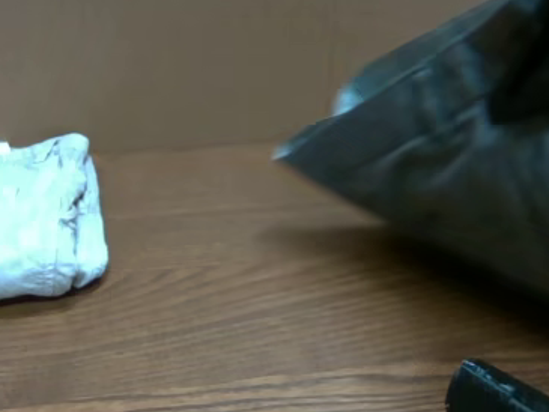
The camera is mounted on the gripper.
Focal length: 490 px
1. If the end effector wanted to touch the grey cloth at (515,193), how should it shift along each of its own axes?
right: 16.2 cm, then down: 3.9 cm, then forward: 17.2 cm
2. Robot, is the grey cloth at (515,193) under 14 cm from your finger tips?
no
